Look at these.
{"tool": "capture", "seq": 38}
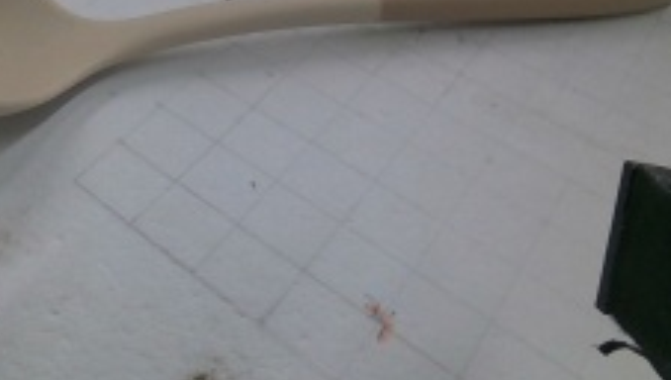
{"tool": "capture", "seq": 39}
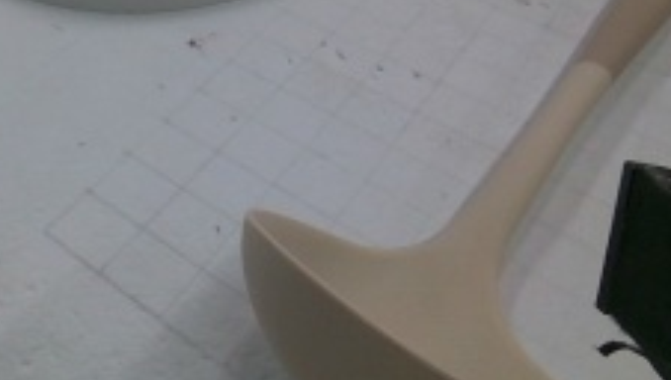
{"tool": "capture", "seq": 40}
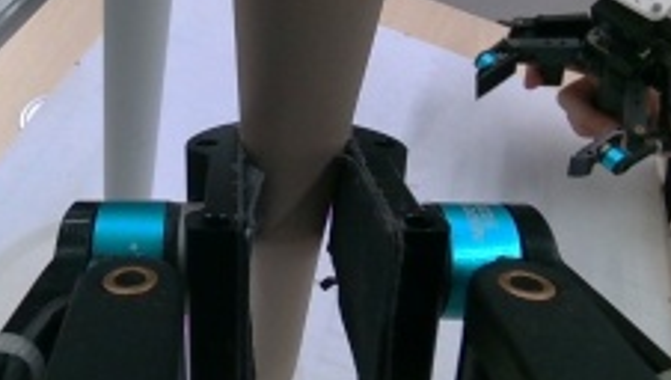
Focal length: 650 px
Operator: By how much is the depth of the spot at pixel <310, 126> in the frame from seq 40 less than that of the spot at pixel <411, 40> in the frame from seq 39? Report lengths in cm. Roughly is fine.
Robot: 18
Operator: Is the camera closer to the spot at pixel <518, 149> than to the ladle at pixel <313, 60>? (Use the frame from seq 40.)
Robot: No
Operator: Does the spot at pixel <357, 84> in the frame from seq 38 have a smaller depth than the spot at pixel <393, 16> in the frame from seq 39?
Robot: Yes
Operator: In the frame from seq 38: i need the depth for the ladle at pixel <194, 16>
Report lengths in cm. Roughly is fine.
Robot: 22
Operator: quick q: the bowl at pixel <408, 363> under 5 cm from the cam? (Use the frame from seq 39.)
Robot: No
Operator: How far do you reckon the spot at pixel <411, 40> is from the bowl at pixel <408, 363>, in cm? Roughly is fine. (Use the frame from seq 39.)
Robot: 19
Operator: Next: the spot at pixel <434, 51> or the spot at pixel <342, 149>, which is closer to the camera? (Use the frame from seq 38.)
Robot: spot at pixel <342, 149>
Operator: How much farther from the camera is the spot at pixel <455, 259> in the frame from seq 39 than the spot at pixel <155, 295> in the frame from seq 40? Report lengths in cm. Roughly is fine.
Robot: 13
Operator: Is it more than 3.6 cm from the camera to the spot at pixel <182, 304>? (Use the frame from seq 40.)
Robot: Yes
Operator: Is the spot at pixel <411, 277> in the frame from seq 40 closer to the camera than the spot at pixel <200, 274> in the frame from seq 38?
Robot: Yes
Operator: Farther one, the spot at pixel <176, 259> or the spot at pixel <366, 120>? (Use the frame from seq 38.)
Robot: spot at pixel <366, 120>
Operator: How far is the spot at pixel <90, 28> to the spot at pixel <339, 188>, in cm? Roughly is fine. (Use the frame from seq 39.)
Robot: 12
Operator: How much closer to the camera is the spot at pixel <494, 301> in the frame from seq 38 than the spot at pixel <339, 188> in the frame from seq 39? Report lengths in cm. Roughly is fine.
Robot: 3
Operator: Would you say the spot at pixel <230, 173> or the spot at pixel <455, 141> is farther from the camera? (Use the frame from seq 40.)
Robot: spot at pixel <455, 141>
